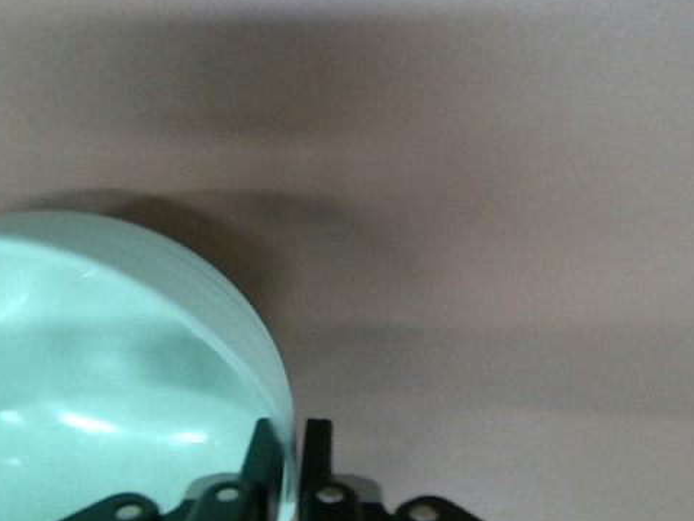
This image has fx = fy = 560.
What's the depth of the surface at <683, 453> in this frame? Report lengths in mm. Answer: Approx. 202 millimeters.
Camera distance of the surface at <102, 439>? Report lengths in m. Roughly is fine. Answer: Approx. 0.19 meters.
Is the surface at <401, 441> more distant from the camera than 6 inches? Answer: Yes.
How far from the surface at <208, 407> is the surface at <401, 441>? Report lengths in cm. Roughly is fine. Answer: Approx. 7 centimeters.
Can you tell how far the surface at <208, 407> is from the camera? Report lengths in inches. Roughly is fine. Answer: Approx. 8 inches.
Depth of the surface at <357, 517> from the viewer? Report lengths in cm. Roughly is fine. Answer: Approx. 11 centimeters.
